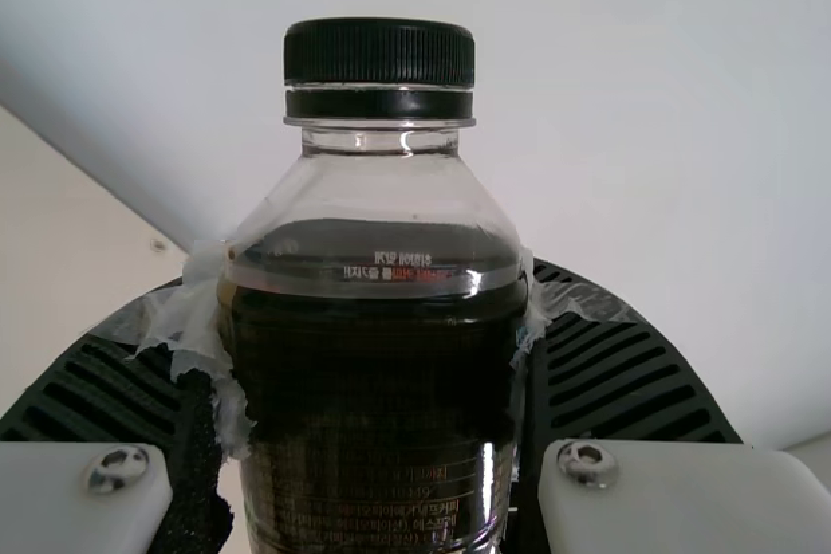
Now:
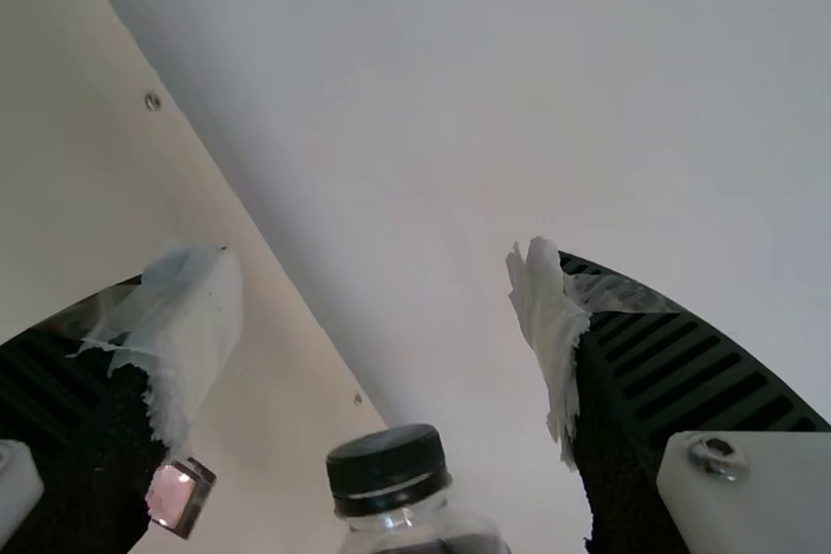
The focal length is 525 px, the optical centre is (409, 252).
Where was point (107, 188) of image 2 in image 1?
out of view
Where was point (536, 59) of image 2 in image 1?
out of view
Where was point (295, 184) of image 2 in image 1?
out of view
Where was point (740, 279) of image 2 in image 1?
[506, 8]
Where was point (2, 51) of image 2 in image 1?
out of view
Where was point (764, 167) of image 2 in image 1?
out of view
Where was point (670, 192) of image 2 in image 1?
out of view
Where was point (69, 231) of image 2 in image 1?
out of view
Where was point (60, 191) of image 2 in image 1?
out of view
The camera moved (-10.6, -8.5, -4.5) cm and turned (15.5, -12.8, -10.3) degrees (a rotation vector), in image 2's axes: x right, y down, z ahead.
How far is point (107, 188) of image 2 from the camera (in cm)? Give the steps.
In image 1: out of view, so can't triangulate
Estimated depth: about 35.8 cm
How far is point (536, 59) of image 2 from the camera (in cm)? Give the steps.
In image 1: out of view, so can't triangulate
Estimated depth: about 38.6 cm
